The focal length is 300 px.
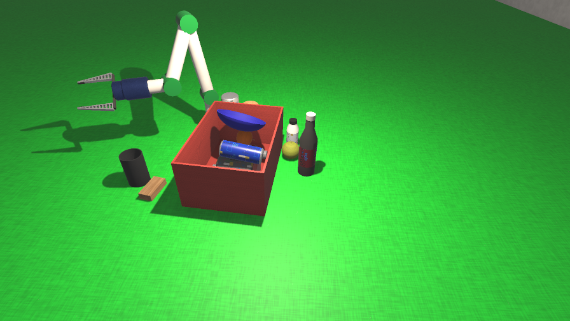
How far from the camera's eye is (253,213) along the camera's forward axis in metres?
0.913

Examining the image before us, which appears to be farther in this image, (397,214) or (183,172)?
(397,214)

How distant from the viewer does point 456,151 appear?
1211 millimetres

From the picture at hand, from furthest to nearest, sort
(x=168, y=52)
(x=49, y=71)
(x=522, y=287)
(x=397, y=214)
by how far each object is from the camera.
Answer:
(x=168, y=52) > (x=49, y=71) > (x=397, y=214) > (x=522, y=287)

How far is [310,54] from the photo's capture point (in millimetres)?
2075

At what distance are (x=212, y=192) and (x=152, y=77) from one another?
1127 millimetres

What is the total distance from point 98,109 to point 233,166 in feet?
1.531

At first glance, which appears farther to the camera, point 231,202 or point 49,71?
point 49,71

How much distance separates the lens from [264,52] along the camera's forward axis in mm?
2082

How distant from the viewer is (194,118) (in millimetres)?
1363

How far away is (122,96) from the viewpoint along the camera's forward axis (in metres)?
0.991

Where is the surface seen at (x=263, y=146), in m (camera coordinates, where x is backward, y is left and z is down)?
(-1.196, 0.084, -0.054)

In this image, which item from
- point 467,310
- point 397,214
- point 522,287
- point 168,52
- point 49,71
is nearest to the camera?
point 467,310

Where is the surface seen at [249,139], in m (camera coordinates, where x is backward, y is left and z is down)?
(-1.058, 0.123, -0.074)

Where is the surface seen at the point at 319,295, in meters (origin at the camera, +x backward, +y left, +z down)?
(-0.723, -0.081, 0.322)

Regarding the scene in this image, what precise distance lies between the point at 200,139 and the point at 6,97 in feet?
3.891

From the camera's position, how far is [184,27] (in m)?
0.989

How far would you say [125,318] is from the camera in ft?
2.203

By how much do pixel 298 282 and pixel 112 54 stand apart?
76.93 inches

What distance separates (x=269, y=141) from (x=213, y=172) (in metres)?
0.407

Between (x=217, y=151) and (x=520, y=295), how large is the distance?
998 millimetres

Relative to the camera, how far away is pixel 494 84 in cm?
175.0

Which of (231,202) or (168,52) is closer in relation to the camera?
(231,202)
